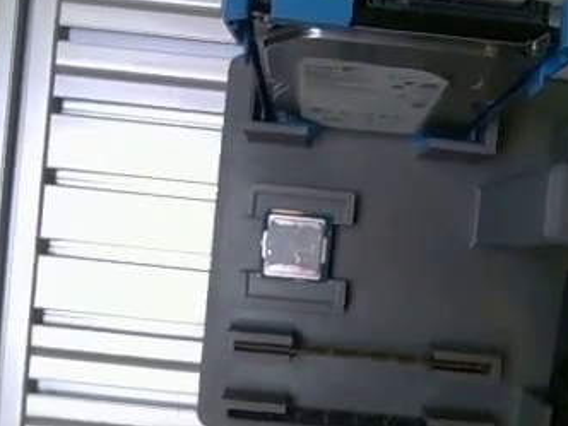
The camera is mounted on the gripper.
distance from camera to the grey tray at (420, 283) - 14.4 in
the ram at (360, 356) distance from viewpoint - 14.3 in
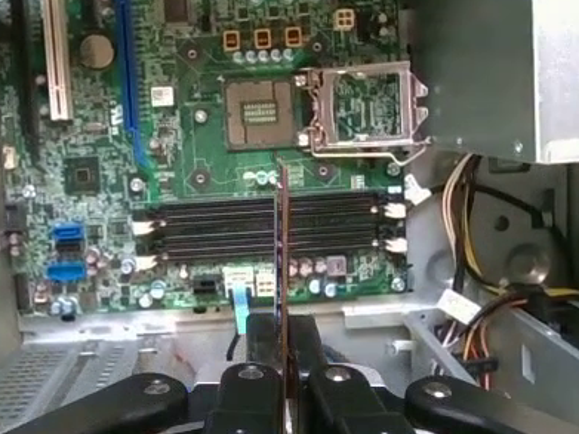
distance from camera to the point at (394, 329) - 15.6 in
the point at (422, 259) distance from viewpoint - 15.2 in
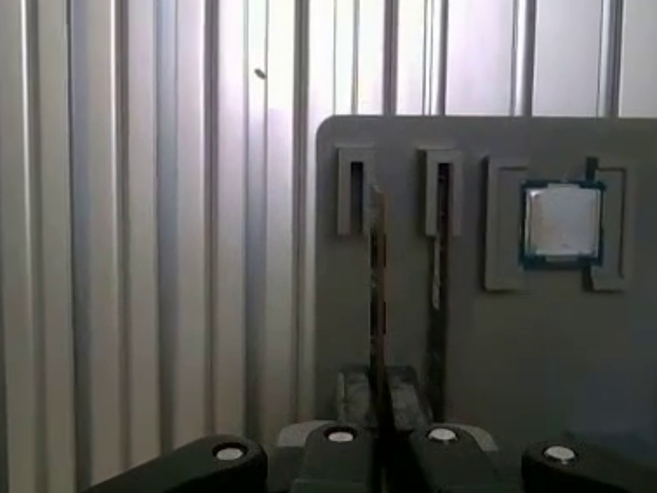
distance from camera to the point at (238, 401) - 12.7 in
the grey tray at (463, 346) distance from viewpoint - 12.3 in
